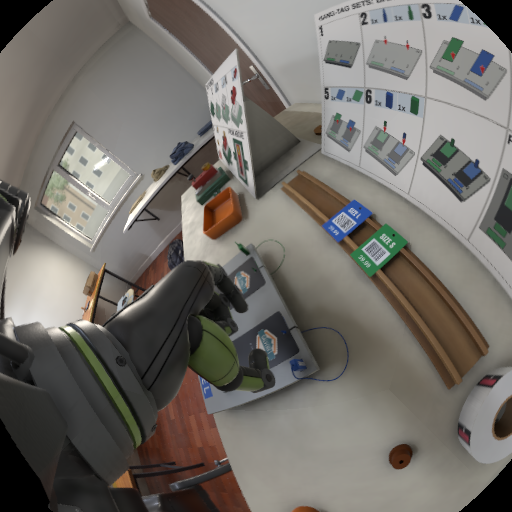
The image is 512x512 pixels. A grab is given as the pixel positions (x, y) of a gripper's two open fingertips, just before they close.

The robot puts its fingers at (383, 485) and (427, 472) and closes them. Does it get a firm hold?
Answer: No

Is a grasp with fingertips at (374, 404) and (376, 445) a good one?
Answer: No

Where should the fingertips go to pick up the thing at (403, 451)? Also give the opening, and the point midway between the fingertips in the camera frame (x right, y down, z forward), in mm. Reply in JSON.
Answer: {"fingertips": [[378, 460], [422, 445]], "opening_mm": 45, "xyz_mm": [135, 185, 77]}

